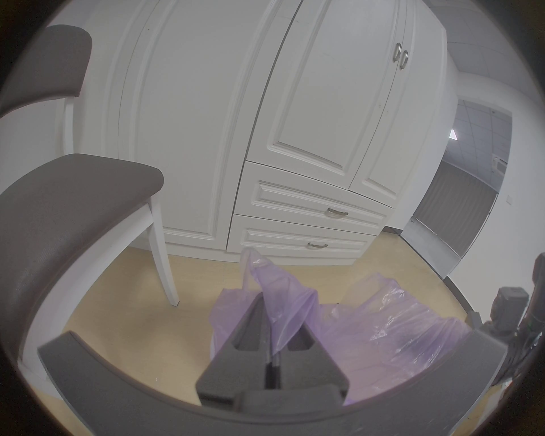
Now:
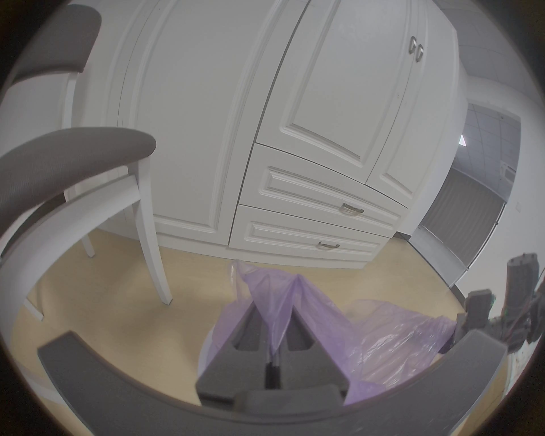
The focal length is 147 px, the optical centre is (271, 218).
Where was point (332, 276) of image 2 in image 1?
[323, 273]
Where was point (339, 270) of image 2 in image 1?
[329, 267]
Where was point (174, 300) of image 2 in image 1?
[180, 302]
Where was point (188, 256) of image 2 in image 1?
[190, 261]
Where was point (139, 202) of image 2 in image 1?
[152, 224]
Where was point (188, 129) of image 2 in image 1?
[186, 150]
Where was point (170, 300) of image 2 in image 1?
[178, 302]
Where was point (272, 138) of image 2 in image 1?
[261, 156]
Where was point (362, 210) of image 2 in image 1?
[346, 213]
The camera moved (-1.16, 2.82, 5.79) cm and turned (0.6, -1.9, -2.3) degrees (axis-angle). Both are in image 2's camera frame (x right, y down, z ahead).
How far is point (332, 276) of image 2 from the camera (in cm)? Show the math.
Match in image 1: (323, 273)
Lens distortion: too large to triangulate
Depth: about 68.3 cm
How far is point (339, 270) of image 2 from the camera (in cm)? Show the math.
Match in image 1: (329, 267)
Lens distortion: too large to triangulate
Depth: about 73.2 cm
